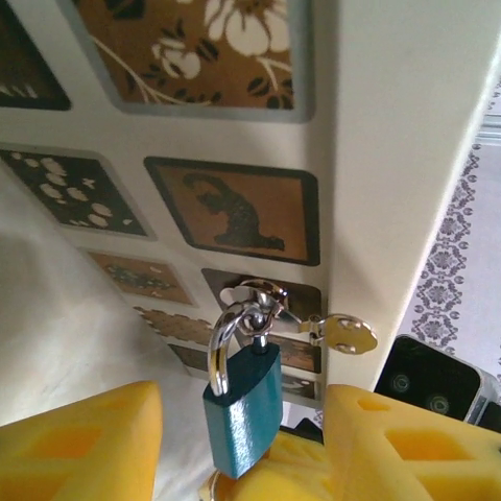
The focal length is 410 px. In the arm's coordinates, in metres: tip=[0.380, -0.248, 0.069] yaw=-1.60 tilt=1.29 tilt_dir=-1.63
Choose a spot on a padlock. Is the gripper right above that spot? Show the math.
Padlock: at (242, 401)
Spot straight below the gripper: (220, 398)
Error right in the picture ≈ 0.003 m
Error up in the picture ≈ -0.003 m
Picture right, in the arm's axes = (cos(yaw), sin(yaw)) = (cos(-1.60), sin(-1.60)) = (-0.029, -1.000)
Picture up, in the arm's axes = (-sin(yaw), cos(yaw)) = (1.000, -0.029)
Move = error right * picture right + error up * picture up = 0.003 * (-0.029, -1.000) + (-0.003) * (1.000, -0.029) = (-0.003, -0.003) m
Target = tip + move = (0.380, -0.248) + (-0.003, -0.003) = (0.377, -0.251) m
Length of the move = sqrt((-0.003)^2 + (-0.003)^2) = 0.004 m
Lined up (within 0.02 m)? 0.004 < 0.02, so yes
